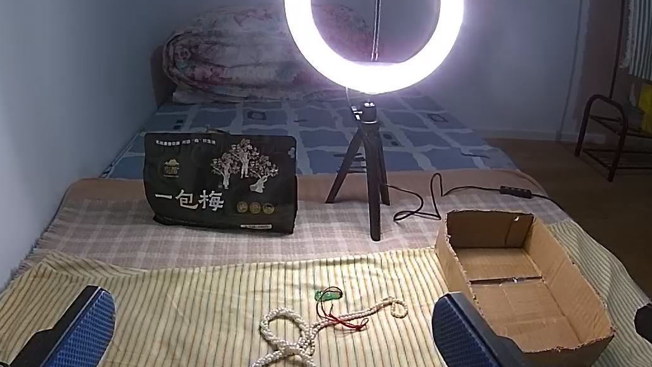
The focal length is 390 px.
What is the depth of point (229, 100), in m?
1.291
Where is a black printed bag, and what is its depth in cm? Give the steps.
Position in the image: (203, 180)
Edge pixels: (143, 176), (296, 185)
Size in the image = sqrt((296 - 143)**2 + (185 - 176)**2) = 153 px
Real size ~ 23.5 cm
Depth = focal length * real size / size in the image = 390 * 23.5 / 153 = 59.9 cm
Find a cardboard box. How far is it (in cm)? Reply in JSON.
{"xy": [502, 258], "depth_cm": 49.2}
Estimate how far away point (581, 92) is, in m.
1.761
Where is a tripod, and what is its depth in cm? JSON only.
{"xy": [368, 129], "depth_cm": 56.1}
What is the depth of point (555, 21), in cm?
159.8
